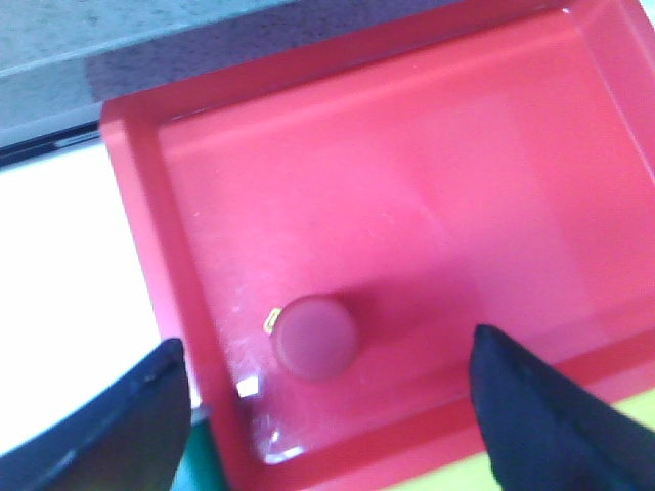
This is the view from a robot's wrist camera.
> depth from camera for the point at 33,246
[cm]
29.7
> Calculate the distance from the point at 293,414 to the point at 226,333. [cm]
5.8
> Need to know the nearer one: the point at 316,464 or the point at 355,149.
point at 316,464
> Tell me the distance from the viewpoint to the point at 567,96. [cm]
32.8
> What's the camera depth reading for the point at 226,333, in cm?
28.9
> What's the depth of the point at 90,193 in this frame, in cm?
30.5
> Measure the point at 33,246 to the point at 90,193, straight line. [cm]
4.4
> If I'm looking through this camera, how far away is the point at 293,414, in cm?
28.2
